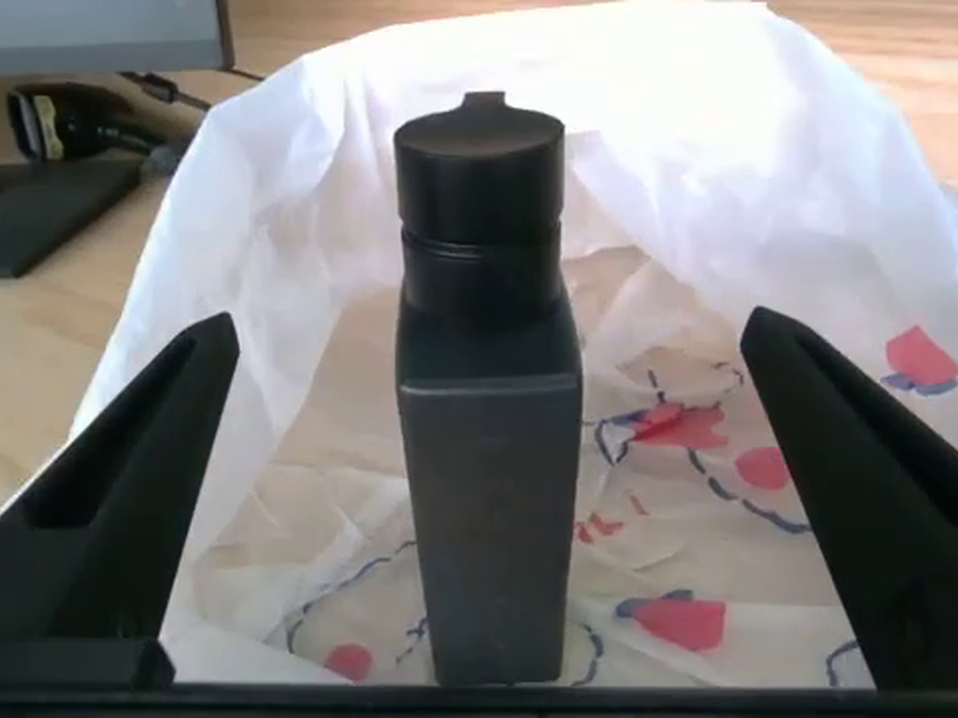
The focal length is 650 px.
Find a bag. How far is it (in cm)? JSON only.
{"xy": [709, 220], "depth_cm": 22.6}
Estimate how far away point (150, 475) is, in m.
0.084
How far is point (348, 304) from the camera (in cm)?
27.8
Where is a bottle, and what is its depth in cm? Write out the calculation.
Location: (485, 441)
Edges: (398, 388), (581, 388)
Span in pixels = 581 - 398 = 183 px
Real span ≈ 3.2 cm
Depth = focal length × real span / span in pixels = 650 × 3.2 / 183 = 11.4 cm
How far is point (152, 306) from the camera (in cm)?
17.4
